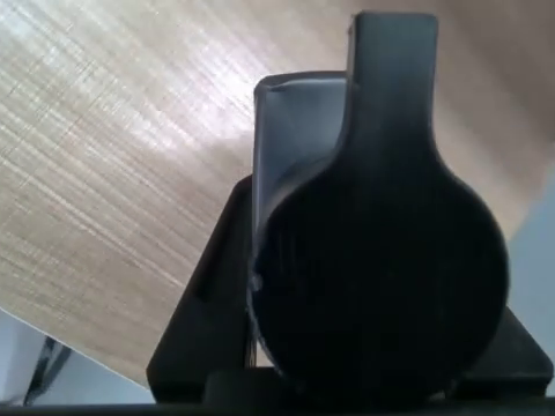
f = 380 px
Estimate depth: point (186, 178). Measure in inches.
I'd say 9.1 in.

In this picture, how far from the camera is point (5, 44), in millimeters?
Close to 198 mm.

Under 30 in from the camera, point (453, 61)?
Yes.

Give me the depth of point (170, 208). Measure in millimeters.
It's roughly 231 mm from the lens.

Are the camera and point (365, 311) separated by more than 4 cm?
Yes.

